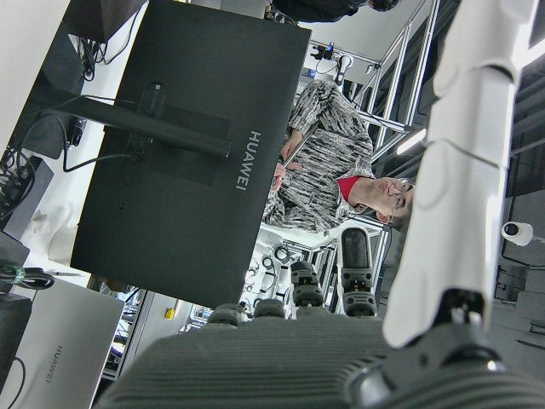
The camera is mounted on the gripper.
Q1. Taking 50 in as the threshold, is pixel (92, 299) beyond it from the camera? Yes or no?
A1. no

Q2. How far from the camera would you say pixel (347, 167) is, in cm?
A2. 172.4 cm

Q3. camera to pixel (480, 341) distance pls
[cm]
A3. 7.0 cm

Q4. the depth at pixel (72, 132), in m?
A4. 0.774 m

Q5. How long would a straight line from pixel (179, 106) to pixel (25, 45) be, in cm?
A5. 26.6 cm

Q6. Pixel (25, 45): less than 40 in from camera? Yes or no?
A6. yes

